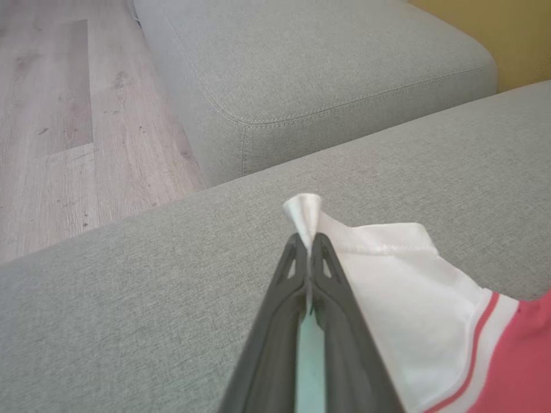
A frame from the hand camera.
From the camera's viewpoint, the farther of the spot at pixel [534, 26] and the spot at pixel [452, 135] is the spot at pixel [534, 26].
In this image, the depth of the spot at pixel [248, 217] is roughly twenty-two centimetres.
Of the spot at pixel [265, 136] and the spot at pixel [114, 45], nearest the camera position is the spot at pixel [265, 136].
Going straight from the spot at pixel [248, 217] to the spot at pixel [214, 206] covers four centimetres.
